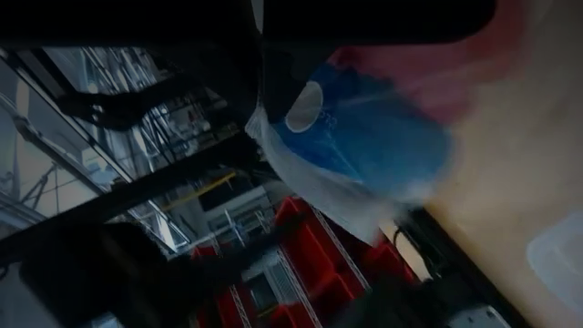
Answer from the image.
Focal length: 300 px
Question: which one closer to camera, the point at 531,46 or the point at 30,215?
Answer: point at 531,46

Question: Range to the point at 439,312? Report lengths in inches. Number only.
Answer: 14.4

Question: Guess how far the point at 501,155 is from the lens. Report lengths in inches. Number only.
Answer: 10.8

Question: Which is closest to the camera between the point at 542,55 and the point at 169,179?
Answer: point at 542,55

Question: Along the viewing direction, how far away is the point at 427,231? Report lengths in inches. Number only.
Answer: 16.2

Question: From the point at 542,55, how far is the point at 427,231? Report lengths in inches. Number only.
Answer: 10.6

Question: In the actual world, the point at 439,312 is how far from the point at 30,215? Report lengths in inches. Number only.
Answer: 149.5

